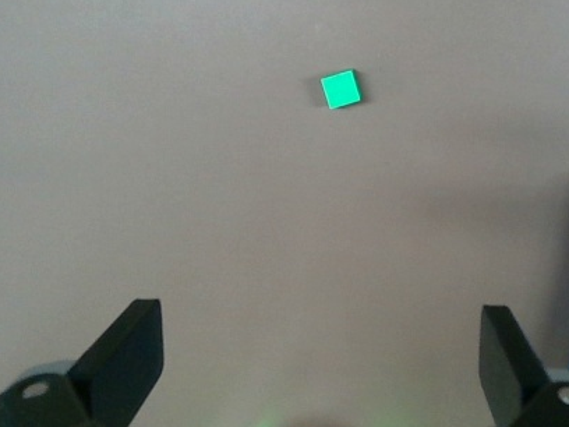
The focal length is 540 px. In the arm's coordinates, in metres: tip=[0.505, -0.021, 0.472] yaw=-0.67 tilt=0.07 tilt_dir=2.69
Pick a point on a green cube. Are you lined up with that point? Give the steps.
Green cube: at (340, 87)
Where the gripper would land: (374, 146)
Gap right in the picture ≈ -0.033 m
Gap up in the picture ≈ 0.069 m
Picture right, in the arm's axes = (cos(yaw), sin(yaw)) = (cos(-0.67), sin(-0.67)) = (0.784, -0.621)
Picture up, in the arm's axes = (-sin(yaw), cos(yaw)) = (0.621, 0.784)
Move = gap right × picture right + gap up × picture up = -0.033 × (0.784, -0.621) + 0.069 × (0.621, 0.784) = (0.017, 0.075) m
Target = tip + move = (0.505, -0.021) + (0.017, 0.075) = (0.522, 0.054) m
Length of the move = √(0.017² + 0.075²) = 0.077 m
Lined up (within 0.02 m)? 0.077 ≥ 0.02, so no
